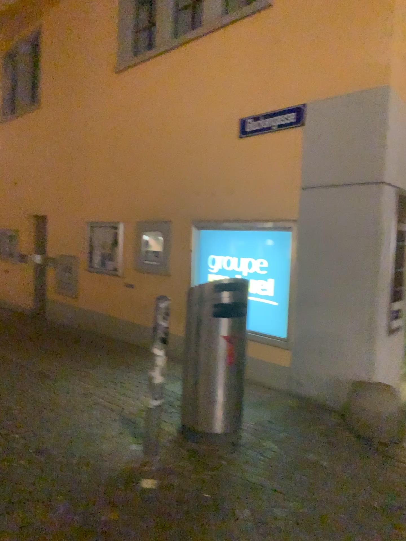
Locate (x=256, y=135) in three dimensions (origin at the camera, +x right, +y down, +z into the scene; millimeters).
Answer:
(574, -1384, 4832)

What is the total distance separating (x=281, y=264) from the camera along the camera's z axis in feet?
15.5

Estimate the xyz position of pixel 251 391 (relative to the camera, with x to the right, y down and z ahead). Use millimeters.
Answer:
(506, 1294, 4621)

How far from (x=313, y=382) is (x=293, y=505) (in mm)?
1738

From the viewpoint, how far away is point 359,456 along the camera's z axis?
334 centimetres

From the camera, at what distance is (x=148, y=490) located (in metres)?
2.77

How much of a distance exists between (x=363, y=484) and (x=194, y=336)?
153cm

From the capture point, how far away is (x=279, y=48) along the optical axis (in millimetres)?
4594

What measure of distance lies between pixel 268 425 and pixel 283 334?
3.76 ft

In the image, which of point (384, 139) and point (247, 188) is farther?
point (247, 188)

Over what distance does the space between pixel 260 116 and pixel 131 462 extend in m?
3.55

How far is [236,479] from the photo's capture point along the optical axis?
2953 mm

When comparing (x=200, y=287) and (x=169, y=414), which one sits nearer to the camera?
(x=200, y=287)

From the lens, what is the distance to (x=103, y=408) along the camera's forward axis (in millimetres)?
4105

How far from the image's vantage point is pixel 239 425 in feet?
12.2

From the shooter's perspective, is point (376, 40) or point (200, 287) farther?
point (376, 40)

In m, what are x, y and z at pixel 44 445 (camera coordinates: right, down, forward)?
(-1.16, 1.34, 3.33)

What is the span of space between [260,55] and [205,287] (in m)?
2.81

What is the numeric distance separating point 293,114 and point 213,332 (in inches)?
95.1

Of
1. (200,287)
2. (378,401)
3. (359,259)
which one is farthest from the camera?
(359,259)

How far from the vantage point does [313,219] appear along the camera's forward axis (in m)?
4.34

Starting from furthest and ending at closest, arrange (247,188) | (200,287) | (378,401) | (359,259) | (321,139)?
(247,188)
(321,139)
(359,259)
(378,401)
(200,287)

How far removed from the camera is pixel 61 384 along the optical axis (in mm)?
4738
